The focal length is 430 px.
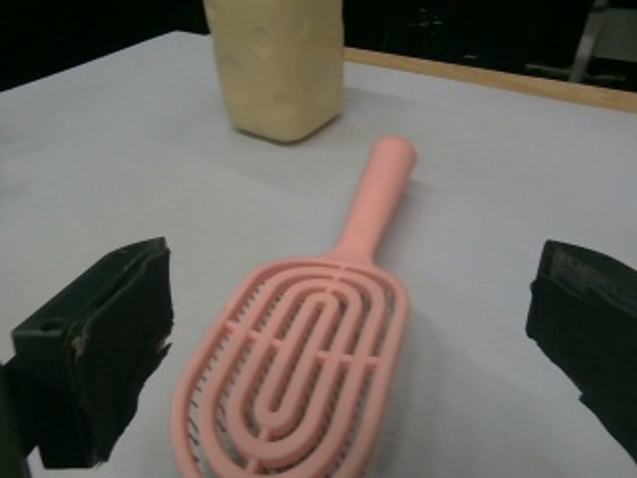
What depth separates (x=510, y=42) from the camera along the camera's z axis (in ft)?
5.214

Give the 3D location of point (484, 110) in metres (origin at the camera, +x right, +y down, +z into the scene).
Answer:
(0.143, -0.111, 0.376)

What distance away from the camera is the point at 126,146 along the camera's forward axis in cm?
36.6

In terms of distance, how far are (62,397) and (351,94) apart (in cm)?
39.7

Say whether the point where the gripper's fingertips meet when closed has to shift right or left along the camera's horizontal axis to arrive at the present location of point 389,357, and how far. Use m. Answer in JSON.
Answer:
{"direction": "right", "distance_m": 0.019}

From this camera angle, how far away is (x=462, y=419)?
17.3cm

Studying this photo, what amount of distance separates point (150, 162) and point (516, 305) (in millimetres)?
282

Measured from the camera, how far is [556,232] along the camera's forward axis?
0.830 ft

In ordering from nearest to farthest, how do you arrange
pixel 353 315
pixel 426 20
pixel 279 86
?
pixel 353 315, pixel 279 86, pixel 426 20

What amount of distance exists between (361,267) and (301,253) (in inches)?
2.28

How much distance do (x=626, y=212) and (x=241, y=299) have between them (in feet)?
0.769

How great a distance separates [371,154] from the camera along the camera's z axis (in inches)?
10.67

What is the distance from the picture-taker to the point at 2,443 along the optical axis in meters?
0.047

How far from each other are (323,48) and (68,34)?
21.83 inches

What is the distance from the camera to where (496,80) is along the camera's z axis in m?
0.474

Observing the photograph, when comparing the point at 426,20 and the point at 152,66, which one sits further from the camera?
the point at 426,20

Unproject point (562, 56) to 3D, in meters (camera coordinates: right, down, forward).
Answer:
(0.848, -0.635, 1.522)

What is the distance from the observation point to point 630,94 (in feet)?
1.399

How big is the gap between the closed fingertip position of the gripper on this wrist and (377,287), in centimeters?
7.6

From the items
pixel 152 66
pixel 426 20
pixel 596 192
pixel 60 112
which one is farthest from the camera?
pixel 426 20

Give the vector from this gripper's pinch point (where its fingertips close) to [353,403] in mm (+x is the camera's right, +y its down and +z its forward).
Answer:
(6, 47, 28)

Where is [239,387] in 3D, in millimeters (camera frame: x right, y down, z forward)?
(-27, 51, 149)

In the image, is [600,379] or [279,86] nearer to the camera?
[600,379]

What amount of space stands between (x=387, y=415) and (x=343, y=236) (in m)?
0.089

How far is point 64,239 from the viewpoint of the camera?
27.3 cm

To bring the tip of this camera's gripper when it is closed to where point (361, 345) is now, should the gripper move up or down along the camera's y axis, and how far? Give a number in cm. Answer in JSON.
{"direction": "down", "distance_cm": 3.2}

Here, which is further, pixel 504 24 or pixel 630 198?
pixel 504 24
